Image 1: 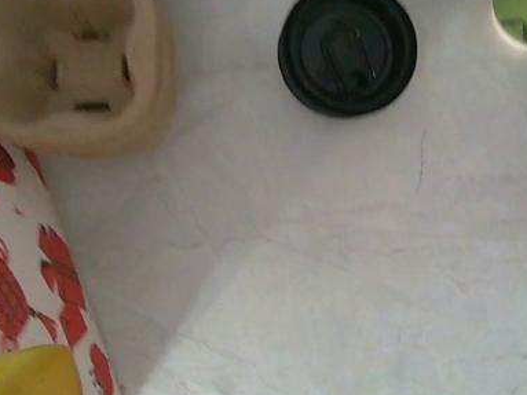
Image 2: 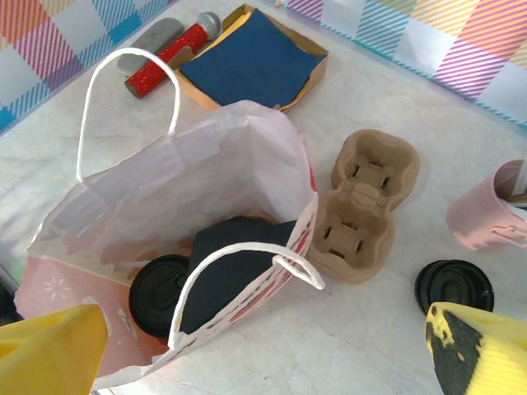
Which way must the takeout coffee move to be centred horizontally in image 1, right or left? left
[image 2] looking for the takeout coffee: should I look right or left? left
